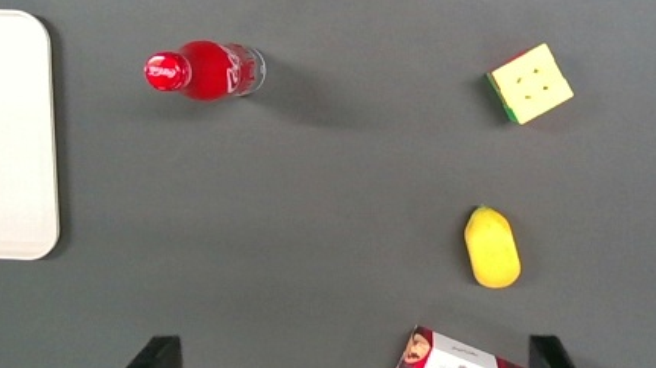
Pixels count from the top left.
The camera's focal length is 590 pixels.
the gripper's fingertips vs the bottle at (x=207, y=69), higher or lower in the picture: lower
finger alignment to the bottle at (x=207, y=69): left by 0.128 m, up by 0.073 m
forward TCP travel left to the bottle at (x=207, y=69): 0.304 m
